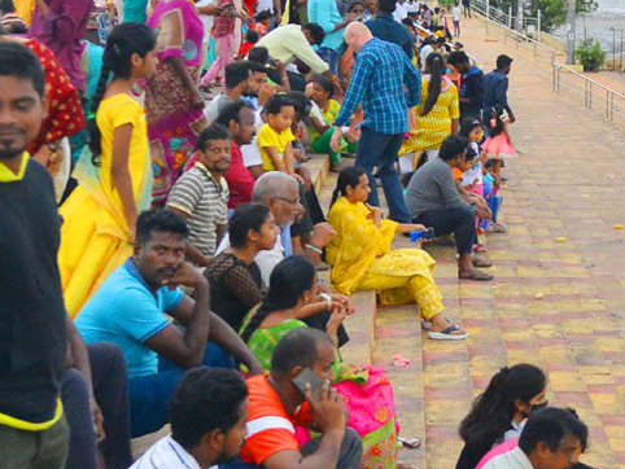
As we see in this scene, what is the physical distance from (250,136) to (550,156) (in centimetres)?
1328

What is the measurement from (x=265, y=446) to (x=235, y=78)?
407 cm

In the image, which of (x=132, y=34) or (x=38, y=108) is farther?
(x=132, y=34)

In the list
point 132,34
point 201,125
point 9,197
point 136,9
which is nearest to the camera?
point 9,197

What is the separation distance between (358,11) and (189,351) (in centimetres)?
932

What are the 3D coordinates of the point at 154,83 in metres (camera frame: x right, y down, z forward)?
(-0.82, -0.79, 7.52)

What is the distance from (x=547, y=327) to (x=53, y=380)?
782 centimetres

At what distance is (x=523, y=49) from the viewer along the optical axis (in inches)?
1534

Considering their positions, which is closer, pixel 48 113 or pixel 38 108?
pixel 38 108

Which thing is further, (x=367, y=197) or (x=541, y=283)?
(x=541, y=283)

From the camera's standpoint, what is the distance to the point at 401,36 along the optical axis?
1083 cm

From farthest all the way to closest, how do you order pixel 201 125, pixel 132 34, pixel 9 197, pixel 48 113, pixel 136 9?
pixel 136 9 > pixel 201 125 > pixel 132 34 > pixel 48 113 > pixel 9 197

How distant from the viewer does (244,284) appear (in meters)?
6.19

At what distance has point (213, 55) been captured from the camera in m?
10.7

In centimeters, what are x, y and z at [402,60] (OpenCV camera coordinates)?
(62, -119, 979)

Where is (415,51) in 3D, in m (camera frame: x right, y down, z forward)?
(0.99, -1.76, 13.72)

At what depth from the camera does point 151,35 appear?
5468mm

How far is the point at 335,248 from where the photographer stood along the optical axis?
8777 millimetres

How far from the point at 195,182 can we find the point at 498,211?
7.80 m

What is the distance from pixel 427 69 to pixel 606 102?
54.3ft

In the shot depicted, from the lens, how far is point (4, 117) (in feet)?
9.77

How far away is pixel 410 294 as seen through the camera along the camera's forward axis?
9.22 metres

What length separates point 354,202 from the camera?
8672 mm
